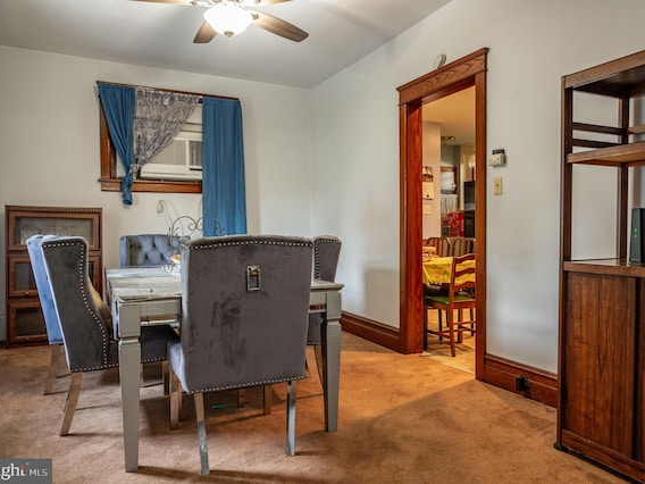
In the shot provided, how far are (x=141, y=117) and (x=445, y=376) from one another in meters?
3.77

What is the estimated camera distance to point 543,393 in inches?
104

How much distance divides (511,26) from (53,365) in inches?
137

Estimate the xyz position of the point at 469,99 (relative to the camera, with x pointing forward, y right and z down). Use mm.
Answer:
(5584, 1765, -1708)

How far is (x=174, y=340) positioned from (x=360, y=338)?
2425mm

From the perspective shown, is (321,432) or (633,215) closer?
(633,215)

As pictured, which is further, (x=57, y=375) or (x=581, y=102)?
(x=57, y=375)

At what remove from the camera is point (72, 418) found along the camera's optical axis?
2349mm

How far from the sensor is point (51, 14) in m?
3.62

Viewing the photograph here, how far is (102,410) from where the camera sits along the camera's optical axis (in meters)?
2.68

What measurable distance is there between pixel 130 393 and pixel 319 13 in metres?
2.94

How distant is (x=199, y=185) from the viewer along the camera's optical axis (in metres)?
5.09

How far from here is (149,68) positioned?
4868mm

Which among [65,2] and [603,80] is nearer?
[603,80]

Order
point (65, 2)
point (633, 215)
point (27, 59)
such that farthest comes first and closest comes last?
point (27, 59)
point (65, 2)
point (633, 215)

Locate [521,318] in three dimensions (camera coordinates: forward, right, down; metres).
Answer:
(2.84, 1.22, 0.47)

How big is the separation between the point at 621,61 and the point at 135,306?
7.05 feet

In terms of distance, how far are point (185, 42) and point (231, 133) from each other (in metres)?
1.18

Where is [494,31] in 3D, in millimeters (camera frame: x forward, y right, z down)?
(2994, 1109, -1356)

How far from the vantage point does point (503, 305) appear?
9.75ft

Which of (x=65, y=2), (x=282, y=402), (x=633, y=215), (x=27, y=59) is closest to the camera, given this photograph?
(x=633, y=215)

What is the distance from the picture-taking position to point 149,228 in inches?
193

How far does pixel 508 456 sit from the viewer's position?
206cm
